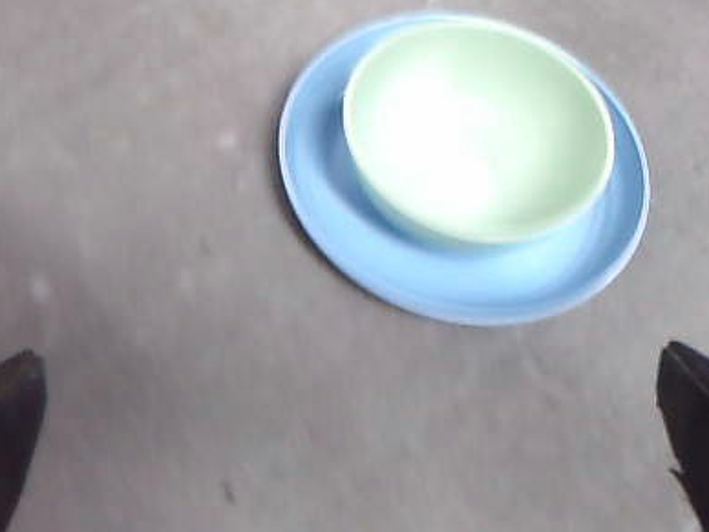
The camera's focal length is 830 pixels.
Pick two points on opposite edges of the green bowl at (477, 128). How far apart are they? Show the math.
Real size ≈ 13.9 cm
Opposite edges: (346, 131), (611, 131)
Size in pixels = 611 - 346 = 265 px
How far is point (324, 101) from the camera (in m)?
0.472
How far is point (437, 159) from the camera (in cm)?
47.0
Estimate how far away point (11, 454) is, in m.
0.112
